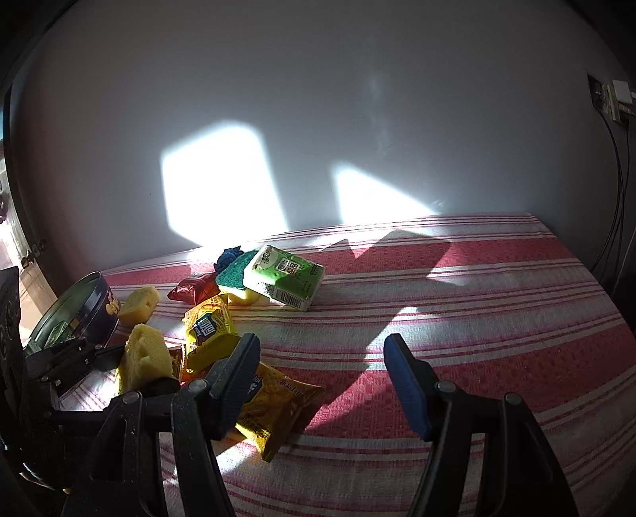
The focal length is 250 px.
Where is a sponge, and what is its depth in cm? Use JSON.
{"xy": [138, 309], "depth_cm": 26.3}
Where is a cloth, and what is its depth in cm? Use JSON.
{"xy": [487, 298], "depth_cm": 18.9}
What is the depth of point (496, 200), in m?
0.312
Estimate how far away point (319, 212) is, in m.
0.382
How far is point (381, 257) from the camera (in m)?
0.281
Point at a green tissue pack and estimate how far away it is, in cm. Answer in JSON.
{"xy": [277, 273], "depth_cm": 22.5}
